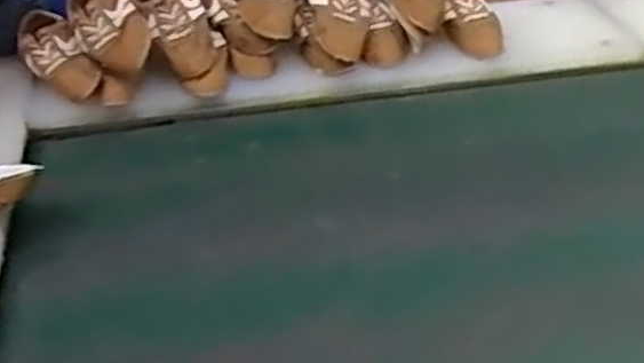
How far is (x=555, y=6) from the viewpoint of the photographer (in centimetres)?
148.6

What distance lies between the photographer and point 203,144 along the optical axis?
126.2cm

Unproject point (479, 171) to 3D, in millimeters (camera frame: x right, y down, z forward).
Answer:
(225, -15, 1235)

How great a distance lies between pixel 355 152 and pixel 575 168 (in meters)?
0.313

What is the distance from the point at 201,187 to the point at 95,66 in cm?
25.5

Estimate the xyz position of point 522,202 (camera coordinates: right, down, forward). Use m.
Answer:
(0.275, 0.028, 1.196)

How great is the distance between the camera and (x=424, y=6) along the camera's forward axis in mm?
1390

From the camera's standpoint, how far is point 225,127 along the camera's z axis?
1302 mm

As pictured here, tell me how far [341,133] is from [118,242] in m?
0.385

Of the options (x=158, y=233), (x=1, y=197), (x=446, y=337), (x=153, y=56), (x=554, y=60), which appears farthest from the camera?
(x=554, y=60)

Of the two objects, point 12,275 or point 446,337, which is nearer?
point 446,337

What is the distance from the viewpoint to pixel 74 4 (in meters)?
1.300

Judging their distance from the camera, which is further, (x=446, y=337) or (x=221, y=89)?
(x=221, y=89)

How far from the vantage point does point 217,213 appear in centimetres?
116.8

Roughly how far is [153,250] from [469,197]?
43.8cm

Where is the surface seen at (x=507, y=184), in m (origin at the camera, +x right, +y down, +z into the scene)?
(0.259, 0.005, 1.216)

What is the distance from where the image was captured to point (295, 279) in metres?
1.041

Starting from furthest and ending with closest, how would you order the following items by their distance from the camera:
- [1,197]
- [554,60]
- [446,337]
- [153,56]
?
1. [554,60]
2. [153,56]
3. [1,197]
4. [446,337]

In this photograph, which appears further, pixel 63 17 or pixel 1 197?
pixel 63 17

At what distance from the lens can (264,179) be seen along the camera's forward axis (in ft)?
4.019

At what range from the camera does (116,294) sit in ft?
3.447

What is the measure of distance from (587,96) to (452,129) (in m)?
0.235

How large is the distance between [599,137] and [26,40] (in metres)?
0.875
